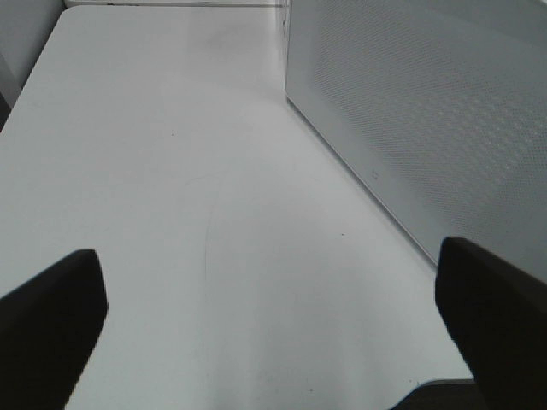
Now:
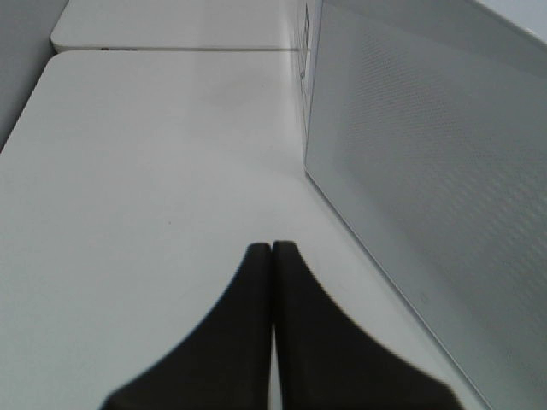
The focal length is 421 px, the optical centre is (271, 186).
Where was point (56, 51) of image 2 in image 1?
[67, 6]
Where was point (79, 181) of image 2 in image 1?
[95, 105]
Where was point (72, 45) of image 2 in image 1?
[81, 1]
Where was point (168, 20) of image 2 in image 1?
out of view
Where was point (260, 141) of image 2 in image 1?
[247, 76]
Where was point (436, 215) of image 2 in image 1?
[380, 102]
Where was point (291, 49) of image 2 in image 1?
[276, 6]
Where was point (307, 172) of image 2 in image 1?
[287, 97]
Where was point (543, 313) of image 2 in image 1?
[449, 155]
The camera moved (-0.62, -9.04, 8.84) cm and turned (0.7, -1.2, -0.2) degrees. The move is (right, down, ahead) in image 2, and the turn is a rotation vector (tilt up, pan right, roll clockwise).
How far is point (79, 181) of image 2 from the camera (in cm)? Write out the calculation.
In image 1: (95, 105)
Lens distortion: small
With the camera's turn undone = (95, 105) rotated by (-0.7, 1.2, 0.2) degrees = (106, 110)
Shift in y = 110 - 181 = -71 px
Pixels from centre = 110 - 186 = -76 px
Depth = (focal length * move down - pixels from centre * move ahead) / shift = (421 * (-9.04) - (-76) * 8.84) / (-71) = (-3805.84 - (-671.84)) / (-71) = -3134 / (-71) = 44.1 cm
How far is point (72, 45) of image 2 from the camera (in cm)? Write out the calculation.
In image 1: (81, 1)
Lens distortion: small
With the camera's turn undone = (81, 1) rotated by (-0.7, 1.2, 0.2) degrees = (93, 8)
Shift in y = 8 - 45 = -37 px
Pixels from centre = 8 - 186 = -178 px
Depth = (focal length * move down - pixels from centre * move ahead) / shift = (421 * (-9.04) - (-178) * 8.84) / (-37) = (-3805.84 - (-1573.52)) / (-37) = -2232.32 / (-37) = 60.3 cm
